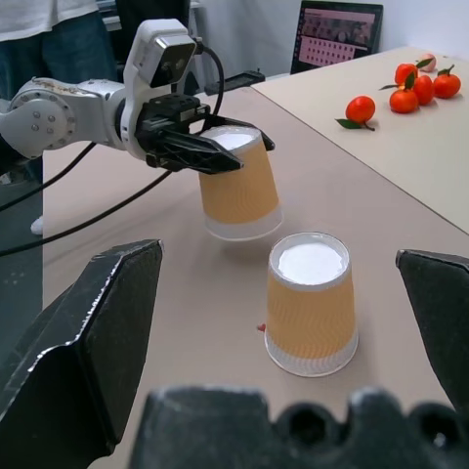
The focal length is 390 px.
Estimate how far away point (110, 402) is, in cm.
6.4
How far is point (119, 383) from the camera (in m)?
0.068
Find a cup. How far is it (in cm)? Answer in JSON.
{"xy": [311, 334], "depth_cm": 25.5}
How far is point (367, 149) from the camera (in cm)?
52.8
